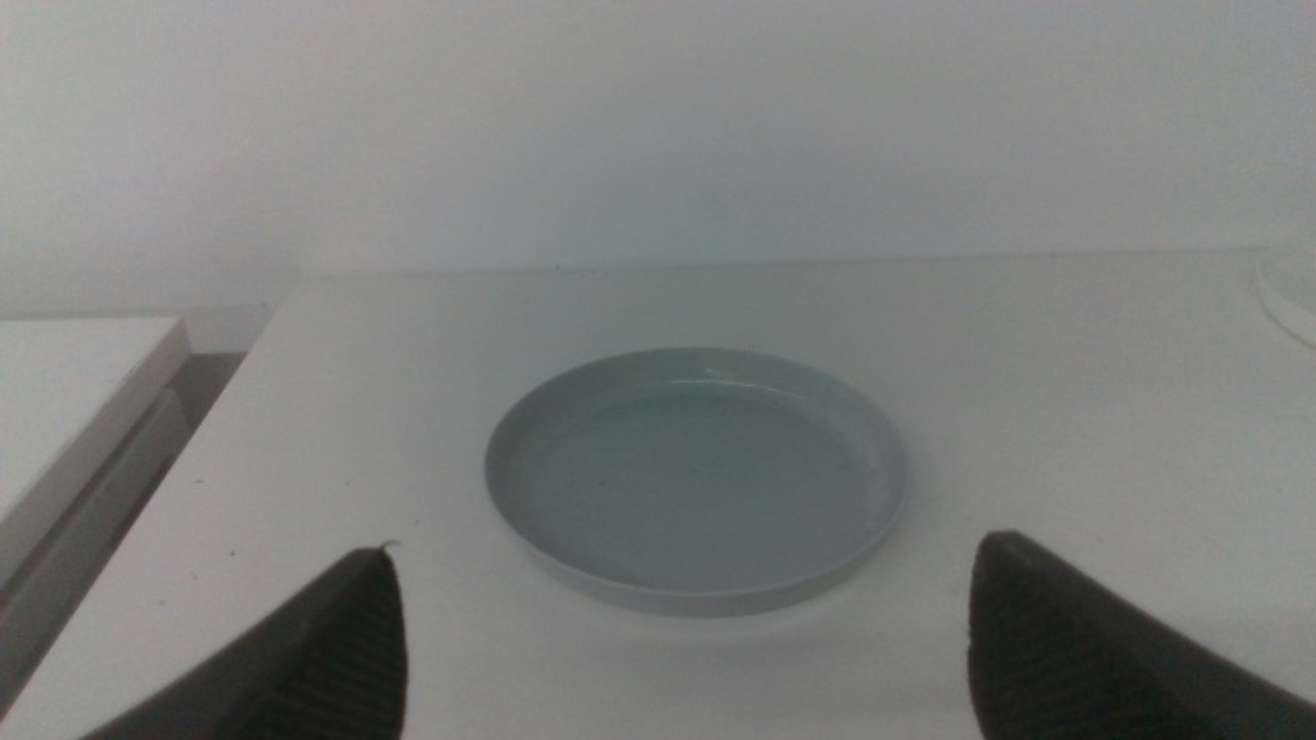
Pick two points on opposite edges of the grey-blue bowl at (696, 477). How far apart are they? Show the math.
Real size ≈ 18.2 cm
Opposite edges: (486, 482), (907, 482)
Size in the image = 907 - 486 = 421 px
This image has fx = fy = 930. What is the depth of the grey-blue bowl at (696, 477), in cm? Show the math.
Depth = focal length × real size / size in the image = 930 × 18.2 / 421 = 40.2 cm
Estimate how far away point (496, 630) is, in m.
0.345
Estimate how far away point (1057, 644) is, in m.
0.096
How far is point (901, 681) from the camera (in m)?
0.321
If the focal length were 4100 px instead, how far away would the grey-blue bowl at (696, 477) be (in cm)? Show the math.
Depth = focal length × real size / size in the image = 4100 × 18.2 / 421 = 177.2 cm
